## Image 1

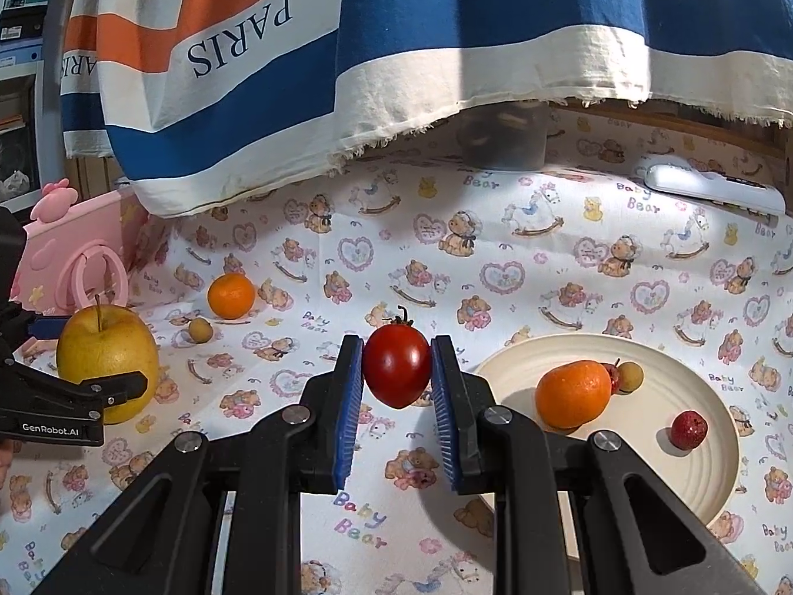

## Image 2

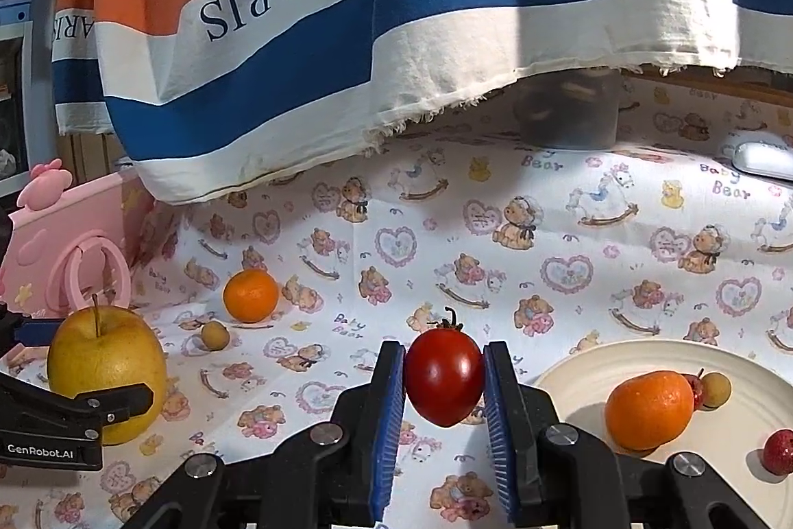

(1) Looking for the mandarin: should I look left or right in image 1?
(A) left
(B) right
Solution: B
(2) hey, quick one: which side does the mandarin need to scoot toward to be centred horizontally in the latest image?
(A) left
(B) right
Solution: A
